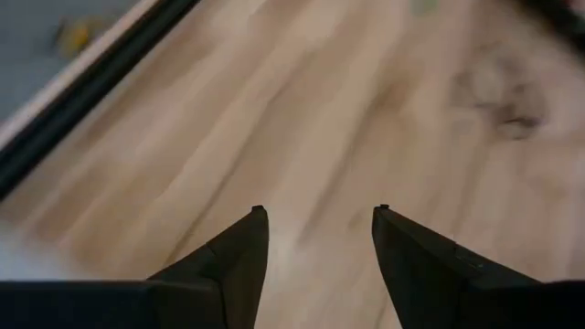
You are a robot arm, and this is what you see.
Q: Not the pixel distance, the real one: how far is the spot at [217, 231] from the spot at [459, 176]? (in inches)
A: Just about 12.0 inches.
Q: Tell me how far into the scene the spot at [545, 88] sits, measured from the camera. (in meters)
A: Estimated at 0.466 meters.
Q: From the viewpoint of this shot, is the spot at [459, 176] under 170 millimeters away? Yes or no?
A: no
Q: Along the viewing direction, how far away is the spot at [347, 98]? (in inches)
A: Close to 13.8 inches.
